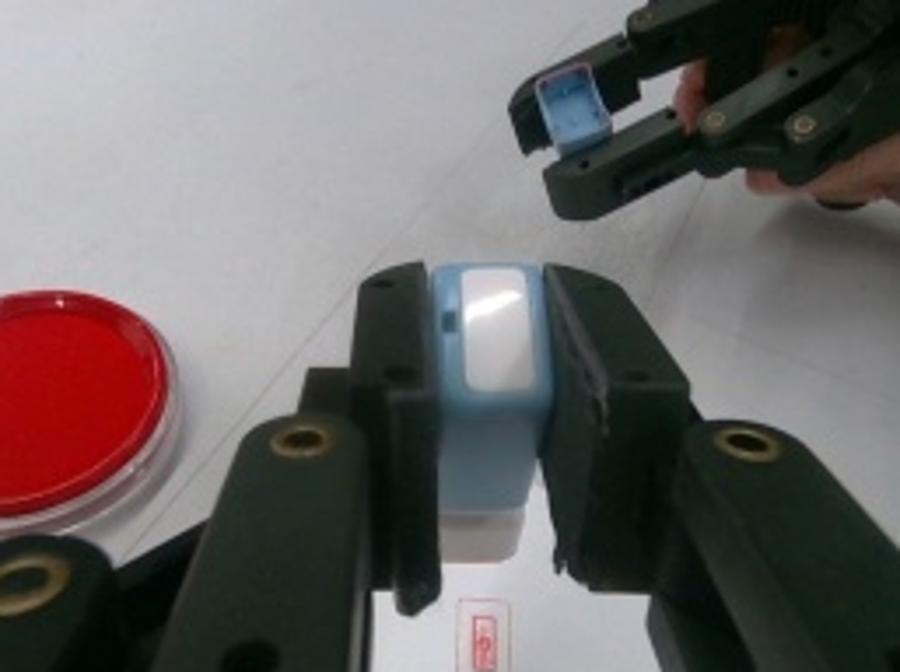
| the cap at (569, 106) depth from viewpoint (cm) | 21.8 |
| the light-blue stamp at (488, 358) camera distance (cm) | 9.8 |
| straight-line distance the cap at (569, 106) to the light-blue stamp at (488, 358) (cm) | 14.7 |
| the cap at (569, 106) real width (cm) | 1.7 |
